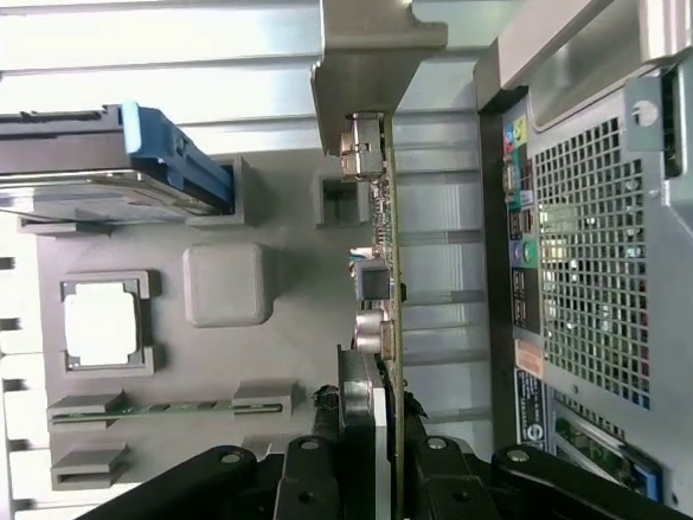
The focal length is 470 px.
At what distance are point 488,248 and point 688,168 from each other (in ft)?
0.464

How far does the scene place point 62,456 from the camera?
0.967 ft

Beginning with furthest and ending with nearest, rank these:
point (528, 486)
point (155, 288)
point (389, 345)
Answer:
point (155, 288)
point (389, 345)
point (528, 486)

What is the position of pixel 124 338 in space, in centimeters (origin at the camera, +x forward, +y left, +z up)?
(28.2, 13.5, -4.8)

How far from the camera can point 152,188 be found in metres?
0.175

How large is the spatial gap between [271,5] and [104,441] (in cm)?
30.3

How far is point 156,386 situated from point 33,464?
0.102 m

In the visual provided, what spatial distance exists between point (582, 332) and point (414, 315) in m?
0.114

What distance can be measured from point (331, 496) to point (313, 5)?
1.003ft

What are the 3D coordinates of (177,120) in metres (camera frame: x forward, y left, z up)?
(0.304, 0.111, 0.091)

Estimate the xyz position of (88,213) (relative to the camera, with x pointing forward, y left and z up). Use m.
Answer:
(0.234, 0.131, 0.023)

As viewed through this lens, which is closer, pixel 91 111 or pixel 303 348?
pixel 91 111

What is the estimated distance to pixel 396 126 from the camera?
309 mm

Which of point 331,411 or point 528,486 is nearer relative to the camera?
point 528,486

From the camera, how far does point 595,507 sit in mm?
83

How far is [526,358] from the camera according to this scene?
27.9 cm

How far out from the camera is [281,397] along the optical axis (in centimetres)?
27.8

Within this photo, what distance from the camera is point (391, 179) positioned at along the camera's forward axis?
0.118 meters

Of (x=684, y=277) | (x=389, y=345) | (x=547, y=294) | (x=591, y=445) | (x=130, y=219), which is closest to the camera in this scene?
(x=389, y=345)

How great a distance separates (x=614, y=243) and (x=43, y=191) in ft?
0.713

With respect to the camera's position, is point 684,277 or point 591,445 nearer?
point 684,277

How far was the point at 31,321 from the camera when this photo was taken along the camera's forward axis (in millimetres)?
303

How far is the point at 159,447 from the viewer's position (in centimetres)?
29.7
